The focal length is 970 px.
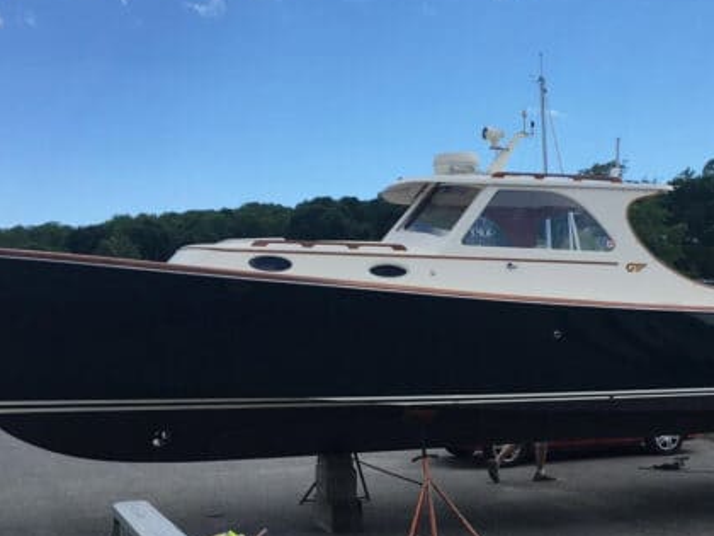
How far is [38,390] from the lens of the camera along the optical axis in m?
6.69

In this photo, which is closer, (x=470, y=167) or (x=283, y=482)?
(x=470, y=167)

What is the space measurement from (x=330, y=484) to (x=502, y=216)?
2468 millimetres

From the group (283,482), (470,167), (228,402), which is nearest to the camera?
(228,402)

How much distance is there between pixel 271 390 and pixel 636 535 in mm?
3038

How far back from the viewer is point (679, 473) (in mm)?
10134

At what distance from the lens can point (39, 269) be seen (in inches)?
260

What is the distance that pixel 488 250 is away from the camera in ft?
24.6

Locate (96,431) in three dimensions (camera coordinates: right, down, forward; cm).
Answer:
(-178, 112, 682)

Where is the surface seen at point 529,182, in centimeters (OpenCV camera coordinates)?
(138, -68, 769)

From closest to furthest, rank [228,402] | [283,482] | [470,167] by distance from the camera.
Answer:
[228,402] → [470,167] → [283,482]

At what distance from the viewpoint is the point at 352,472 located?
7.48m

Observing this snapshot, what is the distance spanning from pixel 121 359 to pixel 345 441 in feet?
5.62

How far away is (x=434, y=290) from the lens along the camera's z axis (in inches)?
277

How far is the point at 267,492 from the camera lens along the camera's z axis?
9.38m

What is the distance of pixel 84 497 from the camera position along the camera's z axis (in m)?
9.14

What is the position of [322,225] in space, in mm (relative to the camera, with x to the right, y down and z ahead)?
(-614, -762, 17590)

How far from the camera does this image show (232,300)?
6749 millimetres

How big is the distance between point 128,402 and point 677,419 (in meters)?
4.27

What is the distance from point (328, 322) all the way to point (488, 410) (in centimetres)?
141

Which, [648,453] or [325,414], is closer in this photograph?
[325,414]

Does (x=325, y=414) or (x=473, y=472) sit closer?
(x=325, y=414)

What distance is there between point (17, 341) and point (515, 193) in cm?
381
